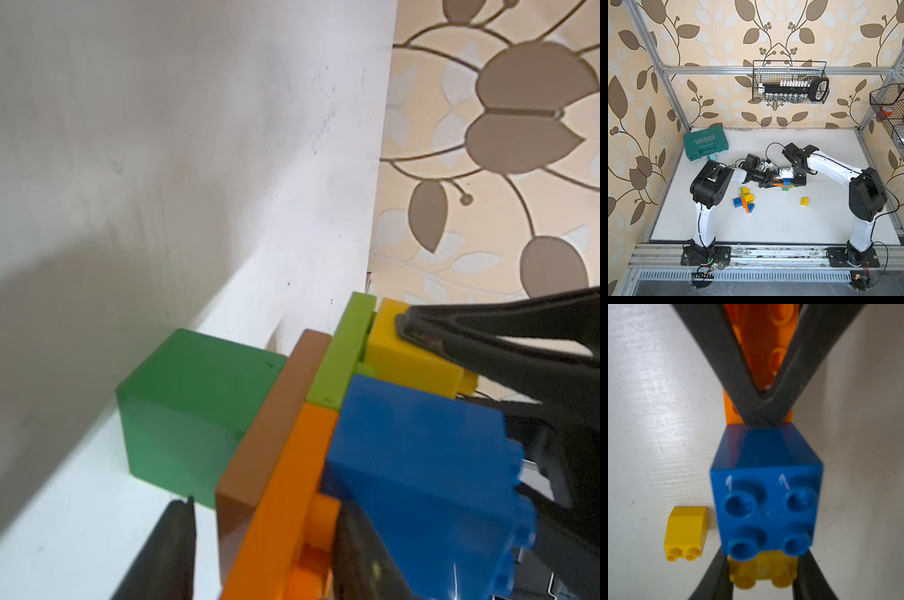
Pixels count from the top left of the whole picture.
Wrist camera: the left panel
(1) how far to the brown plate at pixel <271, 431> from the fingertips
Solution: 19 mm
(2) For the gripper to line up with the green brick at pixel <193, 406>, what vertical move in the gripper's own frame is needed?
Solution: Up: 13 mm
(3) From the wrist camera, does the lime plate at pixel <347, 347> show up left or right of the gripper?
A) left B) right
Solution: B
